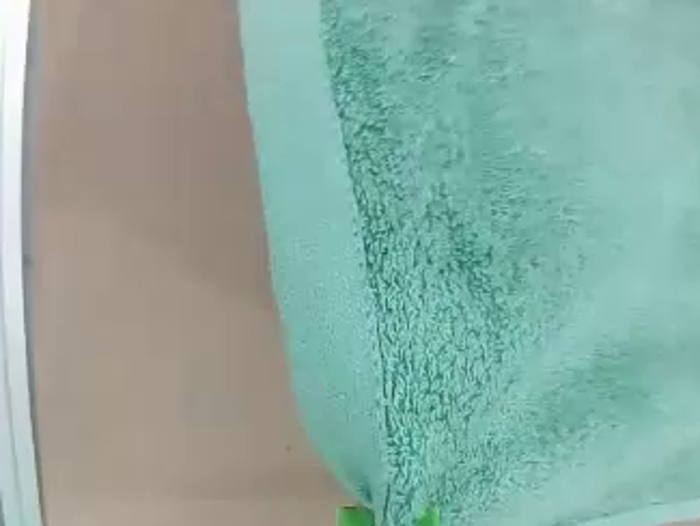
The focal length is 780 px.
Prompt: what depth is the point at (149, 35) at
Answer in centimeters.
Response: That's 21.7 centimeters.

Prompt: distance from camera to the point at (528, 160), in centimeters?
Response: Looks like 20.8 centimeters.

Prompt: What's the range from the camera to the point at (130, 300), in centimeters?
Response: 23.5 centimeters or so.

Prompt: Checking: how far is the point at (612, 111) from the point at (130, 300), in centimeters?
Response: Close to 15.4 centimeters.

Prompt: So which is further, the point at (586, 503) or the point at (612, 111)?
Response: That's the point at (586, 503).

